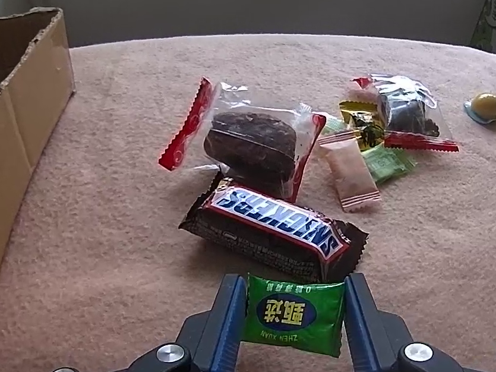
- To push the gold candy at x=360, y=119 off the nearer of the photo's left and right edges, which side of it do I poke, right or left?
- Left.
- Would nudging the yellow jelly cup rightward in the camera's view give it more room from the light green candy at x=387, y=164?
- Yes.
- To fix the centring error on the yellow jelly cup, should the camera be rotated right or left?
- Right.
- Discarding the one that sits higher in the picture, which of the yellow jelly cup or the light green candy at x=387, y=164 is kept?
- The light green candy.
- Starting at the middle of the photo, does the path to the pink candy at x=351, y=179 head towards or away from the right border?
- Towards.
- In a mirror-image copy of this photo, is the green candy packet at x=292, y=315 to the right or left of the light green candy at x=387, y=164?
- Right.
